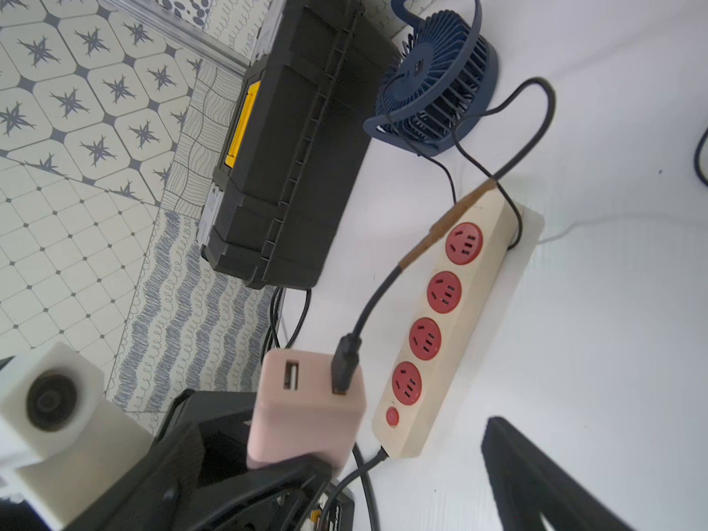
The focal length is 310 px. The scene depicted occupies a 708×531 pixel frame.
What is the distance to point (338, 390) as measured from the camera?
0.14m

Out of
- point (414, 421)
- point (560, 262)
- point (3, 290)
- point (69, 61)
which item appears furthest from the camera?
point (69, 61)

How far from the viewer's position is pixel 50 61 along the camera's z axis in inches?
19.30

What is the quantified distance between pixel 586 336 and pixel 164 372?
0.67 metres

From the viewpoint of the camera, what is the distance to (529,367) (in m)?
0.25

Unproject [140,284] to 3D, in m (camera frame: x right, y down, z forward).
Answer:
(-0.406, 0.033, 0.572)

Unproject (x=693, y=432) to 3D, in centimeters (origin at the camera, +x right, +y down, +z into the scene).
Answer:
(18.8, 8.6, 18.3)

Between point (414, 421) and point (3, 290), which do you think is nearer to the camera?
point (414, 421)

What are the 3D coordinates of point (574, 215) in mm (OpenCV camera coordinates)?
(174, -37, 255)

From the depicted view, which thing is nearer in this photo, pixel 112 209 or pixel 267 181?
pixel 267 181

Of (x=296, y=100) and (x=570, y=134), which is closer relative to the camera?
(x=570, y=134)

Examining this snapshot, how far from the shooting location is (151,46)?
579mm

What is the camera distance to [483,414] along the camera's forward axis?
0.901 ft

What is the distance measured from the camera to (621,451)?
0.667ft

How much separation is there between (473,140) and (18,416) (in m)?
0.39

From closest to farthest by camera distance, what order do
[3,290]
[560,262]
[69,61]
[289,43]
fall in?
[560,262] < [289,43] < [3,290] < [69,61]

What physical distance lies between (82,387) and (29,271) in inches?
21.52

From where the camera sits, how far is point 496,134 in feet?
1.07

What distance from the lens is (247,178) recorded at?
415mm

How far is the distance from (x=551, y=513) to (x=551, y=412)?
0.662ft

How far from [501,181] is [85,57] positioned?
70.2cm

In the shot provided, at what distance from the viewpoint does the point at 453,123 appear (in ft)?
1.15

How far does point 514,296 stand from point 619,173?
112 millimetres
